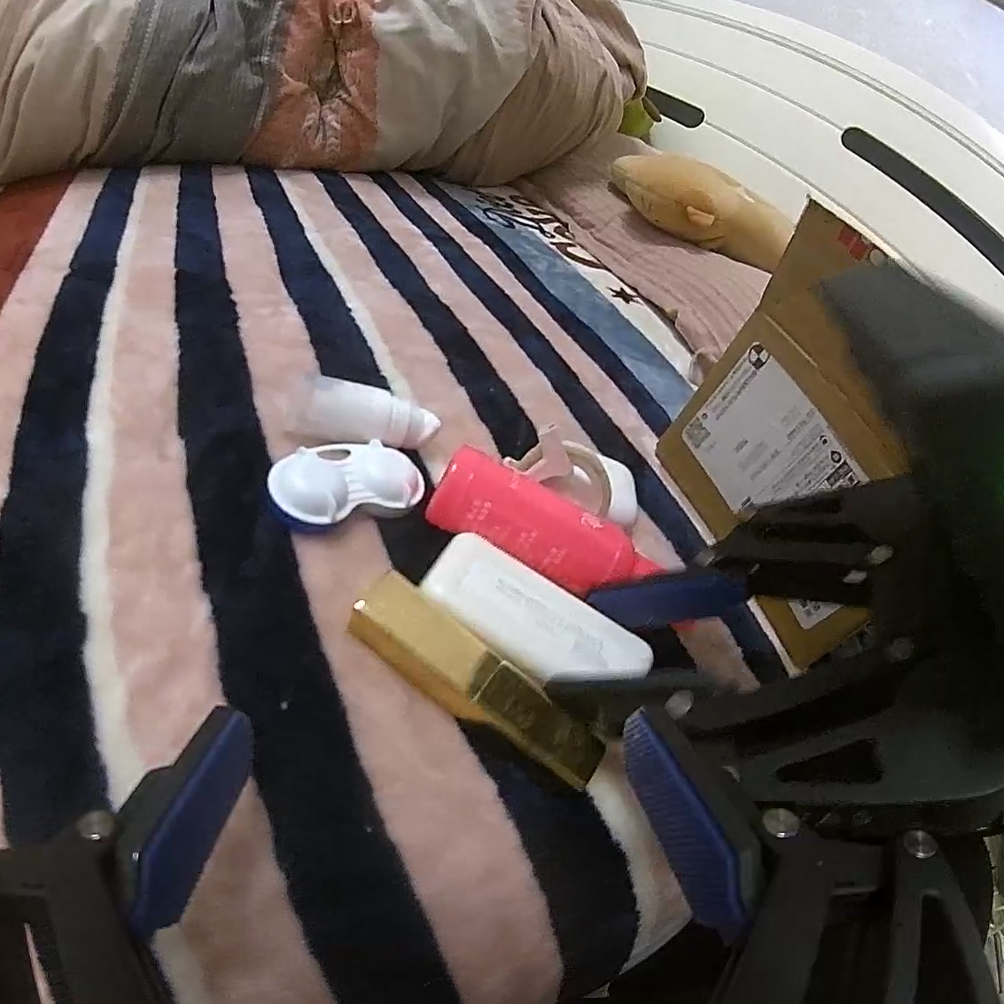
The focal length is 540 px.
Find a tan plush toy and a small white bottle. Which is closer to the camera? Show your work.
Tan plush toy: pixel (689, 198), depth ≈ 42.4 cm
Small white bottle: pixel (330, 410), depth ≈ 20.2 cm
Compare the depths: 20.2 < 42.4
Closer to the camera: small white bottle
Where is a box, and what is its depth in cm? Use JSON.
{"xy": [783, 418], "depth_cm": 21.8}
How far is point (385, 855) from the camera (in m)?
0.130
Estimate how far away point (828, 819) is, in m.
0.084
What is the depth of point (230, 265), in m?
0.279
